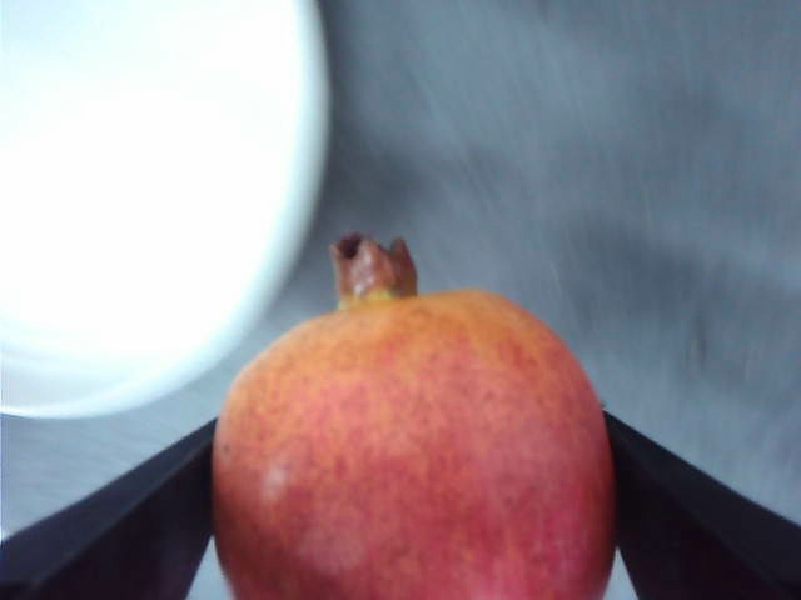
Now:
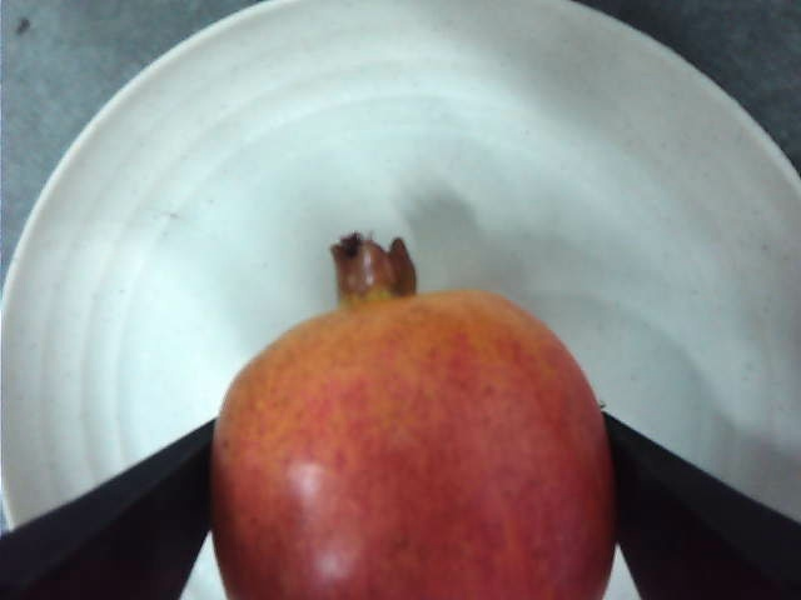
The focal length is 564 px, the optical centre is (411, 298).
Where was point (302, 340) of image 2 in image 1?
moved
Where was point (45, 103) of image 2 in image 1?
out of view
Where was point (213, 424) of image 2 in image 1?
on the gripper
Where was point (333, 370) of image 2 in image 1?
moved
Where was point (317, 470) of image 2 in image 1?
moved
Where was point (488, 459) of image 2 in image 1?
moved
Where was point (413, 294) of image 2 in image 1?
moved
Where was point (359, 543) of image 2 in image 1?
moved
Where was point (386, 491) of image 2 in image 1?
moved
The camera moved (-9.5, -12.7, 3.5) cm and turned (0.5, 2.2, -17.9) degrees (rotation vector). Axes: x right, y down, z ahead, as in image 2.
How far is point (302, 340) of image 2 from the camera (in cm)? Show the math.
Match in image 1: it moved, so can't triangulate
Depth: about 9.7 cm
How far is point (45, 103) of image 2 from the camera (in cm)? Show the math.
Match in image 1: out of view, so can't triangulate
Depth: about 15.5 cm
